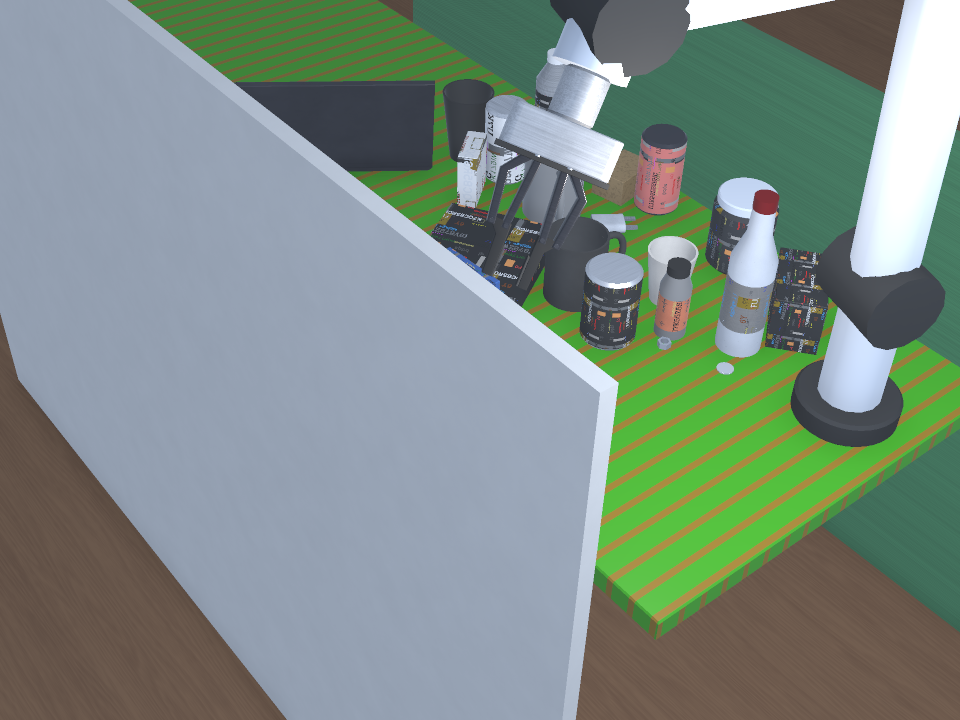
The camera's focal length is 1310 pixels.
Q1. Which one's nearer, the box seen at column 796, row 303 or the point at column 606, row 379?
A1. the point at column 606, row 379

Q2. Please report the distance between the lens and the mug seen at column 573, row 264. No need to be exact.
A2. 1.7 m

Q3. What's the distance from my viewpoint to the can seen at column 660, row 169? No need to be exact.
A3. 1.9 m

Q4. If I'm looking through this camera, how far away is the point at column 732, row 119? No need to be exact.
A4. 2.3 m

